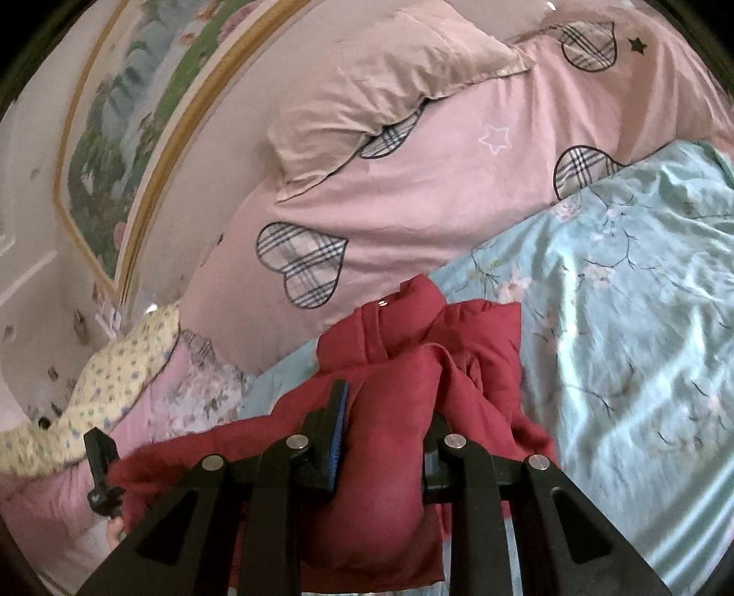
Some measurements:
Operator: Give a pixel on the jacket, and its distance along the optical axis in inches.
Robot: (x=413, y=366), 4 inches
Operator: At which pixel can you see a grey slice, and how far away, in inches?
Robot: I can't spot any grey slice.
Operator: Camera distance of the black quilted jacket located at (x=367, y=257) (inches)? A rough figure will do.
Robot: I can't answer that: there isn't a black quilted jacket in the photo.
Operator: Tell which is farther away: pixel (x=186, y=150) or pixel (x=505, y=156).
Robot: Pixel (x=186, y=150)
